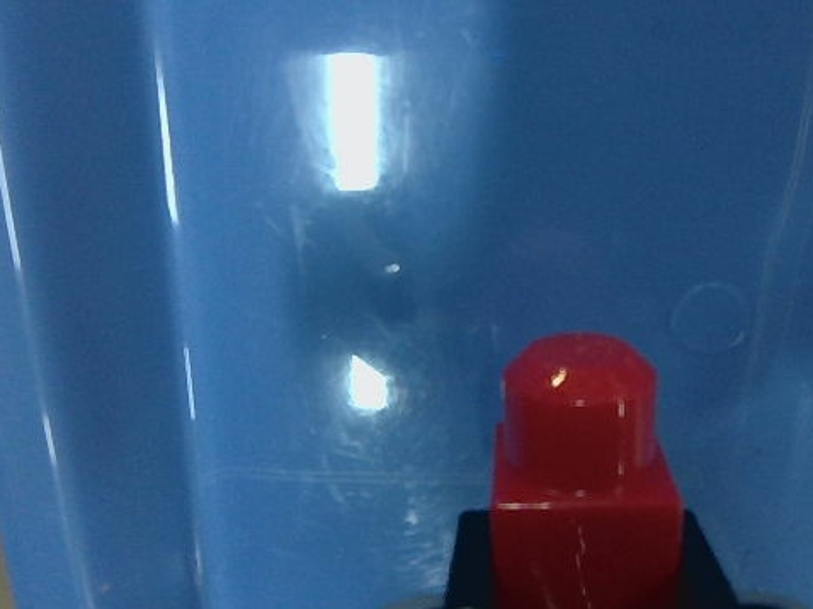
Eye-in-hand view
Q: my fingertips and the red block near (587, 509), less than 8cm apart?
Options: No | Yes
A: Yes
